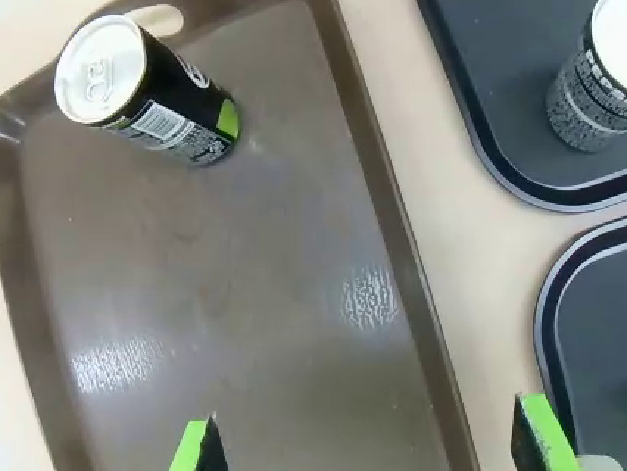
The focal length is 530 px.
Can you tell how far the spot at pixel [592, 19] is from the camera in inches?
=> 6.8 inches.
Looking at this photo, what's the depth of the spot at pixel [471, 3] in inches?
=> 11.8 inches.
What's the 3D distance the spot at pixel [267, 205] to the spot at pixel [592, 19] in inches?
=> 8.3 inches.
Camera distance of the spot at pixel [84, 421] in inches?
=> 13.8 inches.
